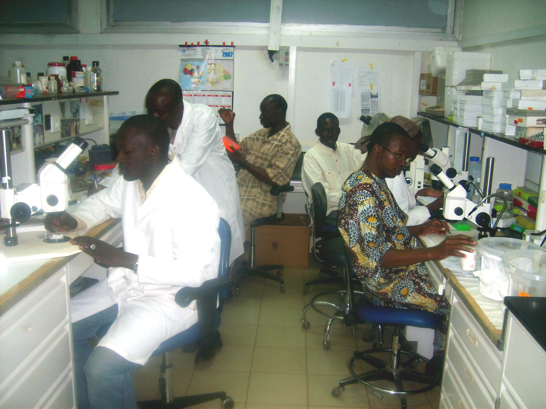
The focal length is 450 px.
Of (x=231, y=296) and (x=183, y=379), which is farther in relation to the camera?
(x=231, y=296)

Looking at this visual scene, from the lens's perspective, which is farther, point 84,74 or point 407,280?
point 84,74

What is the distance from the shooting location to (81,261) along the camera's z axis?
177 centimetres

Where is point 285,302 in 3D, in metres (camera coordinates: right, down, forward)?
(0.09, 0.67, 3.09)

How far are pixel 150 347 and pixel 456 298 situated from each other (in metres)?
1.09

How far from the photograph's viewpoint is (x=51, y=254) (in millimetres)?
1568

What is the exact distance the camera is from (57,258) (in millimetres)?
1555

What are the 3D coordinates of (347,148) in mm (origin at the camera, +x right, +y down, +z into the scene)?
(578, -434, 3482)

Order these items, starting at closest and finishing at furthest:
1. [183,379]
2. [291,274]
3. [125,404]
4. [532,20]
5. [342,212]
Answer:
1. [125,404]
2. [342,212]
3. [183,379]
4. [532,20]
5. [291,274]

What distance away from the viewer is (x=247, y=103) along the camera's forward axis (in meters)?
4.09

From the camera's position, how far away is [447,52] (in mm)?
3584

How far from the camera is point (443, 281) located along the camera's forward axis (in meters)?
1.75

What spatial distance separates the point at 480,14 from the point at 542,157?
5.47 feet

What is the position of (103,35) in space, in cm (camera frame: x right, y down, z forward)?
(-150, -150, 396)

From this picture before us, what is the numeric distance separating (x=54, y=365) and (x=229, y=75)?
306 centimetres

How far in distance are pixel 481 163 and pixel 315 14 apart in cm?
204

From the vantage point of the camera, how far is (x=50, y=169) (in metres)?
1.66

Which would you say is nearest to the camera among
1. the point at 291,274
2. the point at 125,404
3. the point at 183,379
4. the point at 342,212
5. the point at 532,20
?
the point at 125,404

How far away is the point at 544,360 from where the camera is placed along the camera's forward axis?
103cm

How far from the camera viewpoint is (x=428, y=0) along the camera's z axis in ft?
12.9

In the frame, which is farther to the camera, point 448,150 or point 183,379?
point 448,150

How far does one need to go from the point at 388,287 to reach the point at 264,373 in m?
0.82

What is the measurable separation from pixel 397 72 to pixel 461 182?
1.85 m
